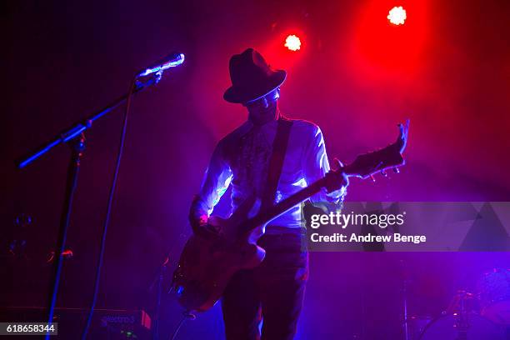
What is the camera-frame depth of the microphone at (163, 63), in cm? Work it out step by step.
Edges: (136, 75), (184, 56)
Real span across the view ≈ 29.5 cm
Span in pixels = sqrt((184 - 136)^2 + (75 - 56)^2) = 52 px
Focal length ≈ 430 px
Distance = focal length * real span / span in pixels = 430 * 29.5 / 52 = 243.9 cm
